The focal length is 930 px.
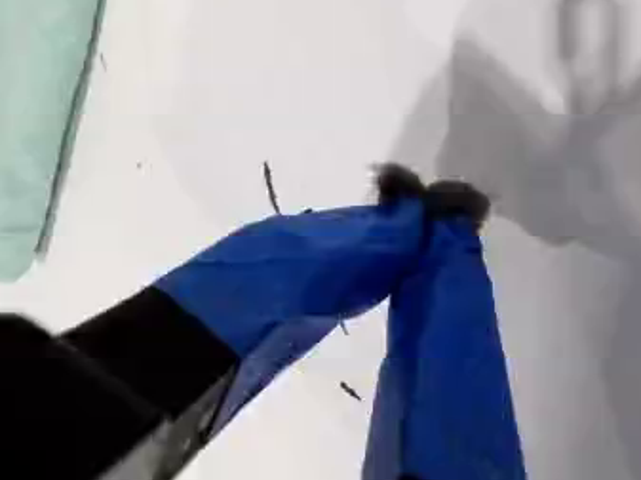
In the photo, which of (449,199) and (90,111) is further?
(90,111)

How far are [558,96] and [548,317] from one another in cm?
4.0

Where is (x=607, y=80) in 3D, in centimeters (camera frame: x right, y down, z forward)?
(4.7, -2.6, 15.1)

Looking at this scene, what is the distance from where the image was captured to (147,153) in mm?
249

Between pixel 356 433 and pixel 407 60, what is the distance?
0.086m

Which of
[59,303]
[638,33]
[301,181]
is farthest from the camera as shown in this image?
[59,303]

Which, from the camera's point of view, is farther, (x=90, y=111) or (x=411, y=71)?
(x=90, y=111)

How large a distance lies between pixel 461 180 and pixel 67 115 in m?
0.139

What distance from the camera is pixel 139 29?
0.786ft

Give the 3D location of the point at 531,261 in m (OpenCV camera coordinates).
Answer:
(0.039, 0.004, 0.169)

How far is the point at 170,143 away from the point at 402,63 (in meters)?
0.081

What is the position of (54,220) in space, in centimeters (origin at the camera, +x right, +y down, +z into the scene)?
(-8.0, -0.6, 29.3)

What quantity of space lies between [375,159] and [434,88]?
2.1 centimetres

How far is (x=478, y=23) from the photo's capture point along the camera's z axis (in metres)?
0.167

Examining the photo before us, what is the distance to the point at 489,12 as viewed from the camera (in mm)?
165

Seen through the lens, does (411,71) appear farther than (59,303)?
No

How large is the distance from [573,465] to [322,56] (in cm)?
9.7

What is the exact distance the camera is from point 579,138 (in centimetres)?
15.7

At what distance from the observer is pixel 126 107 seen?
0.251 metres

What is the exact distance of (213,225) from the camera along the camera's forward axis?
0.772 ft

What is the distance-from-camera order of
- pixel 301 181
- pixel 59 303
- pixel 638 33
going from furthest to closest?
pixel 59 303
pixel 301 181
pixel 638 33

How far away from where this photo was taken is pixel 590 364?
164mm

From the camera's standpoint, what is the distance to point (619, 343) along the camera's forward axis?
15.9 centimetres
